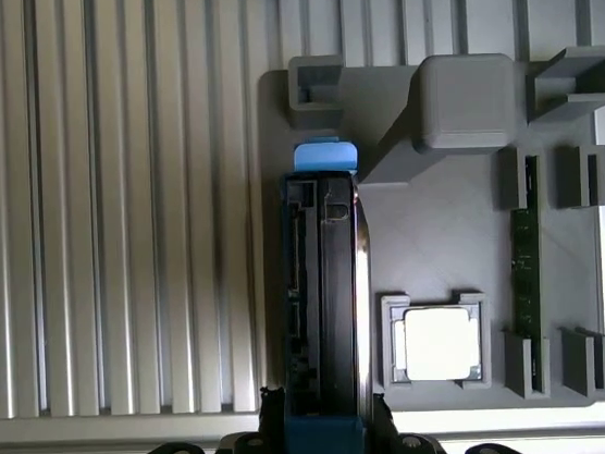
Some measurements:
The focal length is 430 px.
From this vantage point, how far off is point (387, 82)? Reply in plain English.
Point (387, 82) is at a depth of 272 millimetres.

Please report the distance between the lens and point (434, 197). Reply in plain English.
The estimated depth of point (434, 197) from the camera is 267 millimetres.

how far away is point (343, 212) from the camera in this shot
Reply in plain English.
Point (343, 212) has a depth from the camera of 113 millimetres.

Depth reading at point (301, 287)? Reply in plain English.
From where the picture was taken, point (301, 287) is about 113 millimetres away.

